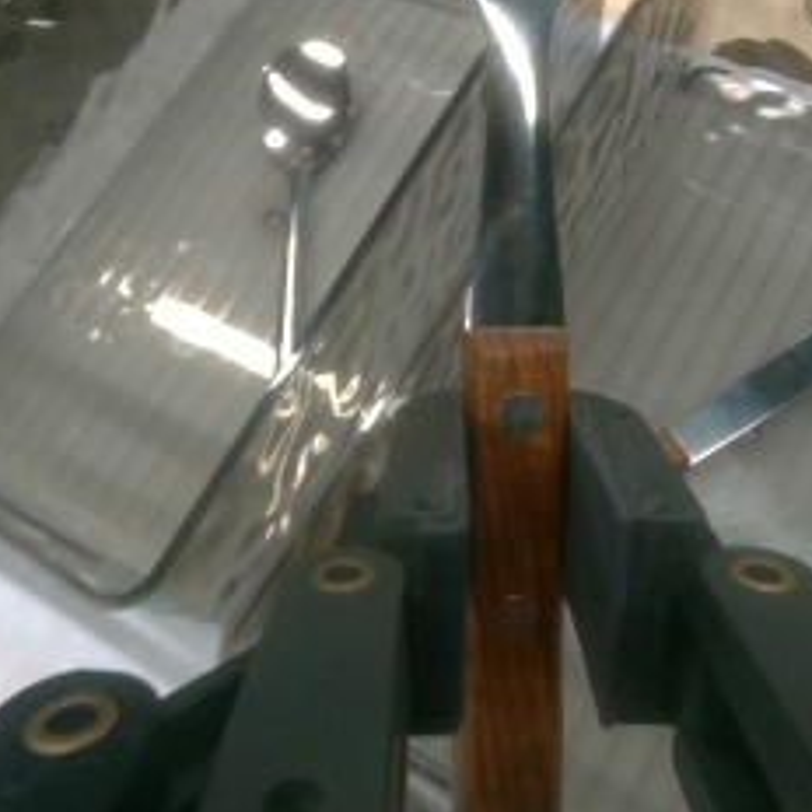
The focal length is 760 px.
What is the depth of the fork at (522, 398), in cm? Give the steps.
Actual span ≈ 1.2 cm
Endpoints: (462, 398), (567, 399)
Span in pixels = √((567 - 462)² + (399 - 398)²) = 105 px
Distance from the camera = focal length · actual span / span in pixels = 760 · 1.2 / 105 = 8.7 cm
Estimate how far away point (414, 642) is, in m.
0.071
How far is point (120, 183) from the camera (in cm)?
29.9
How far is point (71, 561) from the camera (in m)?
0.244
